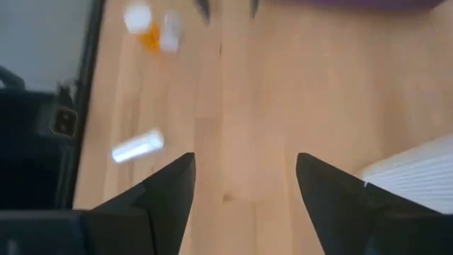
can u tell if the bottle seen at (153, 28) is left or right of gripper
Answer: left
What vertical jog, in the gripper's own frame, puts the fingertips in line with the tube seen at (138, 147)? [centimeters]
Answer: down by 9.1
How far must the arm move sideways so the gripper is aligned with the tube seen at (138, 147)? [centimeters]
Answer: left by 14.0
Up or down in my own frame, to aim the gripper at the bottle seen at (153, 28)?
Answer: up
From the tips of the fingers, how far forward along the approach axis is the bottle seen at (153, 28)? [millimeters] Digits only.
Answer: 301
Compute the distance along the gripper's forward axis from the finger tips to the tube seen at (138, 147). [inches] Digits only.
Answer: 8.2
